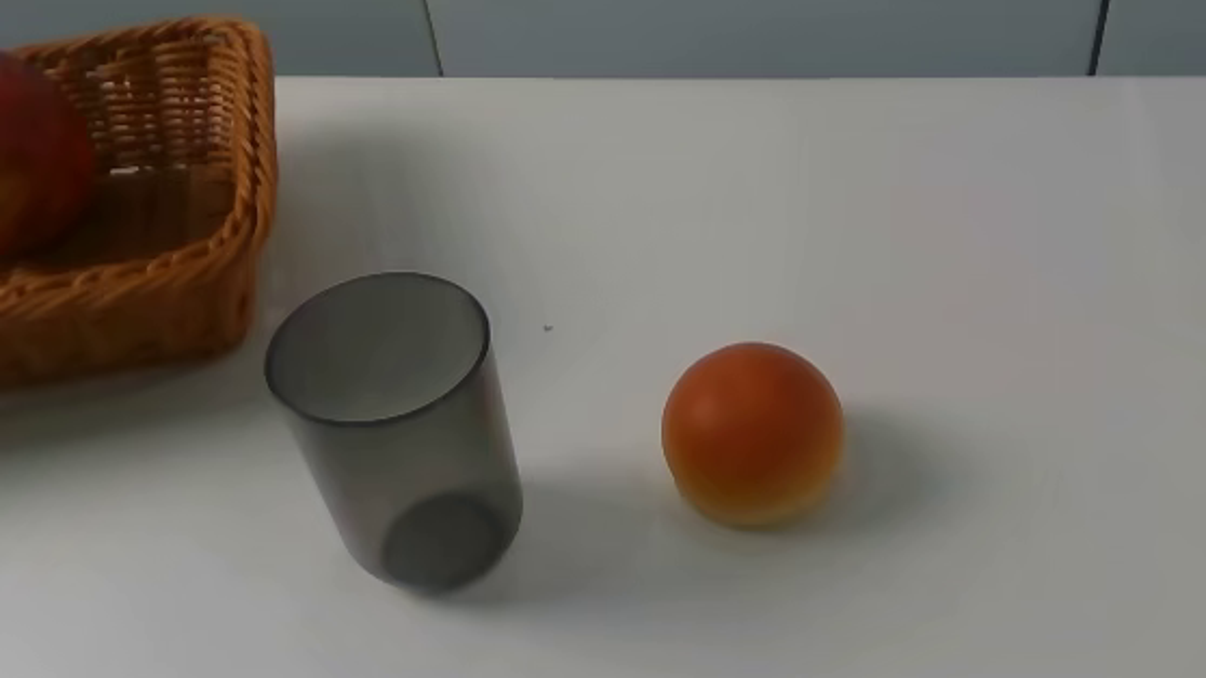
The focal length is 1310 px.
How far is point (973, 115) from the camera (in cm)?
62.6
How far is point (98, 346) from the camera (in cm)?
50.3
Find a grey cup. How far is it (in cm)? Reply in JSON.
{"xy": [400, 428], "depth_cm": 38.2}
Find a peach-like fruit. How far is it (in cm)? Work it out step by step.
Position in the image: (751, 432)
Edges: (753, 344), (753, 527)
Size in pixels = 527 − 344 = 183 px
Real size ≈ 6.4 cm
Distance = focal length × real size ÷ size in pixels = 1310 × 6.4 ÷ 183 = 45.8 cm
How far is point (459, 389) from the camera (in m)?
0.387
